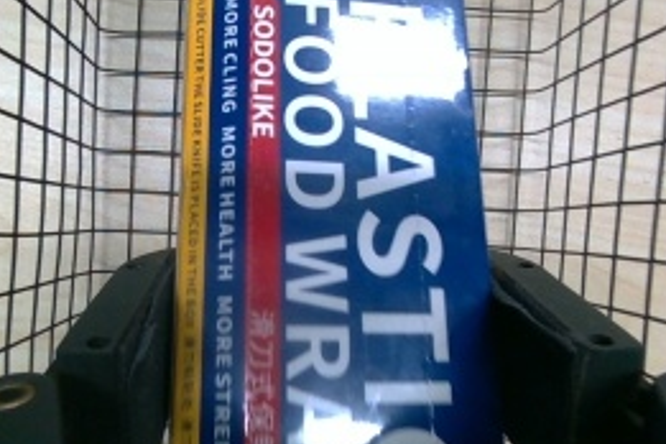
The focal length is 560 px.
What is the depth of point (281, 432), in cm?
6.7
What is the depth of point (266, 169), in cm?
7.4
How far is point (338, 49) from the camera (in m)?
0.080
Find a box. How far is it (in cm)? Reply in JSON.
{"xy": [335, 440], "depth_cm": 6.7}
